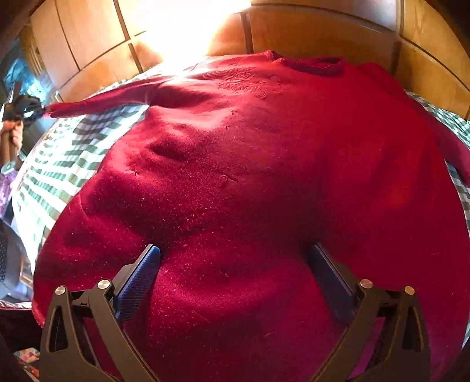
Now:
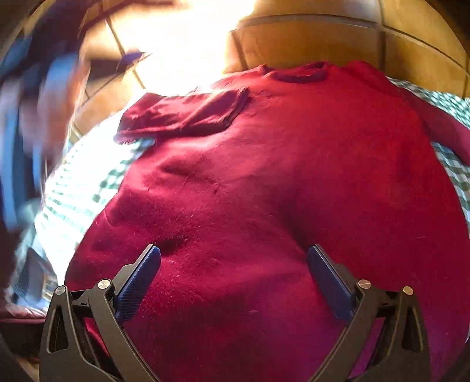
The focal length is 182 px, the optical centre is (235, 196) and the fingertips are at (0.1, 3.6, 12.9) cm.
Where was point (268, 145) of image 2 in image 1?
[281, 134]
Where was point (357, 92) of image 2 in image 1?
[374, 94]
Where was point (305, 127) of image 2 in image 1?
[320, 121]
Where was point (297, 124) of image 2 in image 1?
[311, 115]
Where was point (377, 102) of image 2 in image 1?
[392, 108]
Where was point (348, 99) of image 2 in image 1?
[364, 99]
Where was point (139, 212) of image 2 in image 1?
[123, 202]
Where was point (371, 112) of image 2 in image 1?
[387, 116]
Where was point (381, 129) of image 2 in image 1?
[397, 136]
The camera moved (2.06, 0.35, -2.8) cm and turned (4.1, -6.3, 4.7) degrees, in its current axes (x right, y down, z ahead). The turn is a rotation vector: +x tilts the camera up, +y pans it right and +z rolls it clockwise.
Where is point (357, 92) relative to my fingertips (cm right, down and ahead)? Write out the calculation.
Match in image 1: (374, 94)
Lens distortion: too large to triangulate
Depth by eye ≈ 17.9 cm
Right of the camera ≈ 17.1 cm
Down from the camera ≈ -14.7 cm
From the fingertips = (right, down, depth) - fingertips = (17.1, -14.7, 17.9) - (0.1, 3.6, 12.9) = (17.0, -18.3, 5.0) cm
Between the fingers? no
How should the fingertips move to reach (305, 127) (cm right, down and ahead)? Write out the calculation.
Match in image 1: (320, 121)
Lens distortion: too large to triangulate
Depth by eye ≈ 17.1 cm
Right of the camera ≈ 7.4 cm
Down from the camera ≈ -7.2 cm
From the fingertips = (right, down, depth) - fingertips = (7.4, -7.2, 17.1) - (0.1, 3.6, 12.9) = (7.3, -10.8, 4.2) cm
Between the fingers? no
